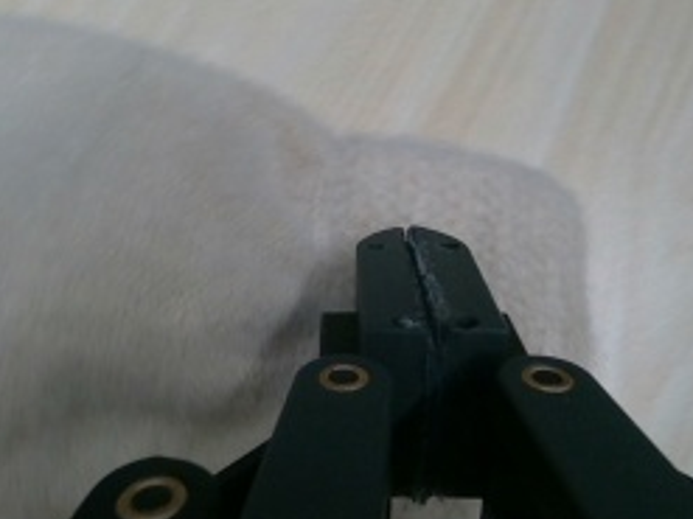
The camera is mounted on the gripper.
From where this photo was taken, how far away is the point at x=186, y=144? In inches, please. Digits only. 5.2
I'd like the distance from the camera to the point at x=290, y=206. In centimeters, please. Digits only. 13.0
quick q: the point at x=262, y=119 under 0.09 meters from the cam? no
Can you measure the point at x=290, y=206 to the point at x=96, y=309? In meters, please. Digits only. 0.044
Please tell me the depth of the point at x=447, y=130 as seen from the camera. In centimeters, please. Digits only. 14.2
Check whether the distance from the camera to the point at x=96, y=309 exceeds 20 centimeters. no
